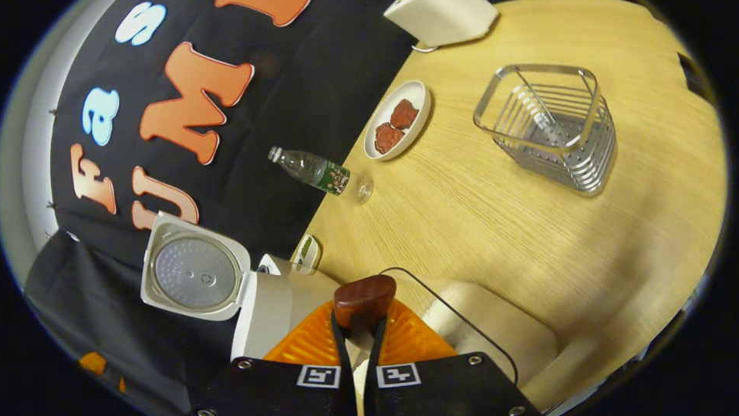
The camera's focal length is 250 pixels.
* **estimated depth of the wooden spoon at x=365, y=301 (cm):** 10.7
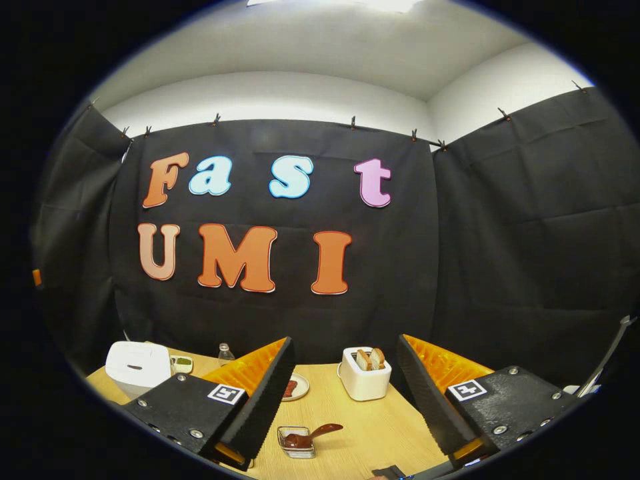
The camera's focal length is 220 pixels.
* **estimated depth of the white toaster at x=366, y=381 (cm):** 48.8
